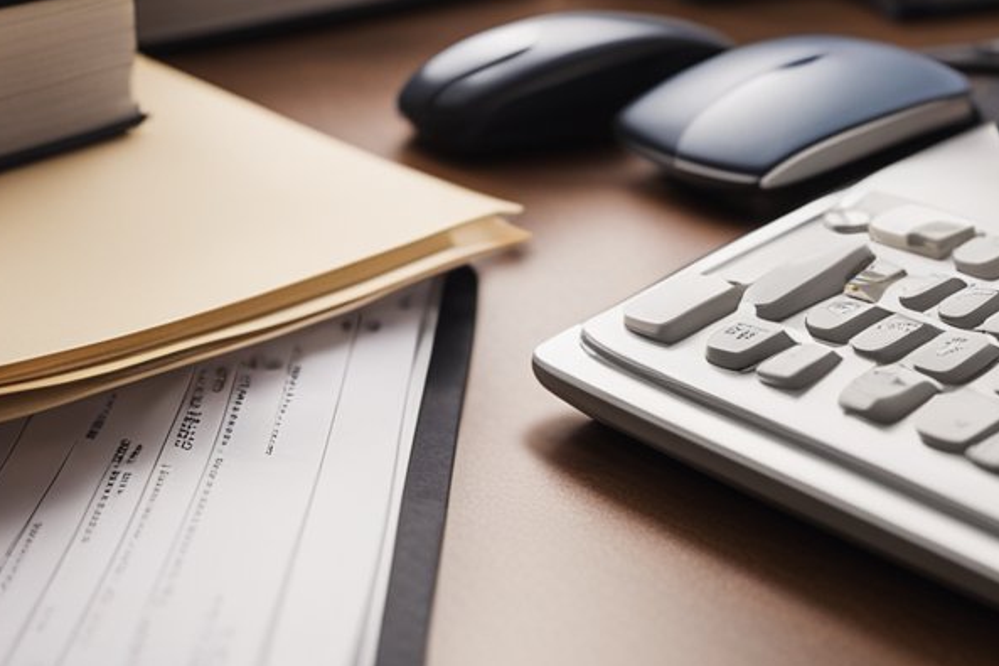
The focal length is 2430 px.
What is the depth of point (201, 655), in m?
0.436
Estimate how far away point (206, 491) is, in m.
0.483
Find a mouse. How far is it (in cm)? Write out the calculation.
Position in the image: (794, 112)
Opposite edges: (617, 135), (969, 86)
Size in pixels = sqrt((969 - 617)^2 + (135 - 86)^2) = 355 px
Actual size: about 9.0 cm
Distance from the camera = focal length * actual size / size in pixels = 2430 * 9.0 / 355 = 61.6 cm
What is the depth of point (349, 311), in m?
0.543
